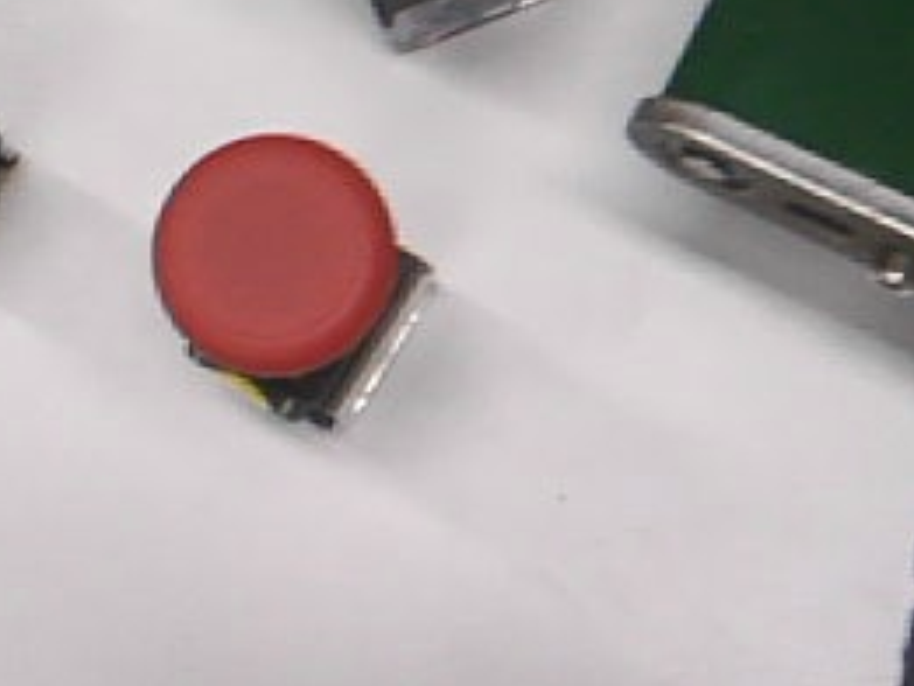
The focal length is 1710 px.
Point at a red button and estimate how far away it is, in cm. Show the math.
Pixel: (278, 239)
Edge pixels: (221, 147), (329, 363)
Apparent size = √((329 - 221)² + (363 - 147)²) = 241 px
Physical size ≈ 3.8 cm
Distance = focal length · physical size / apparent size = 1710 · 3.8 / 241 = 27.0 cm
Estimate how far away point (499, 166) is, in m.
0.339
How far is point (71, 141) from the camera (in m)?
0.350
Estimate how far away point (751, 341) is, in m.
0.326
